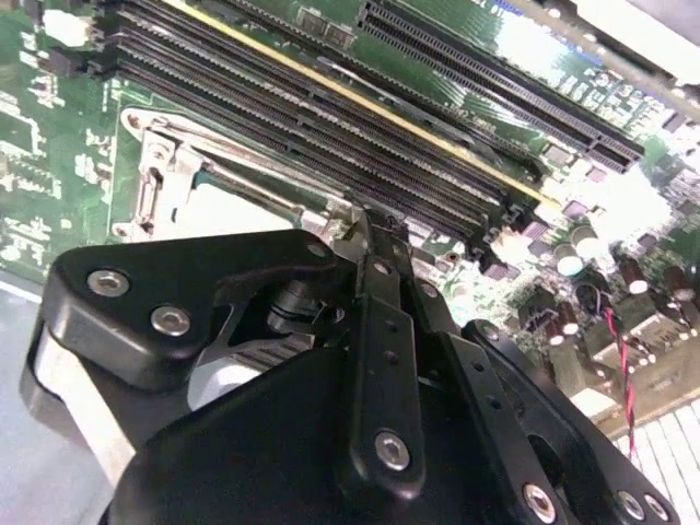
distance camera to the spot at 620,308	16.8 cm
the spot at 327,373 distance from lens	8.1 cm
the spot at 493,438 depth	7.3 cm
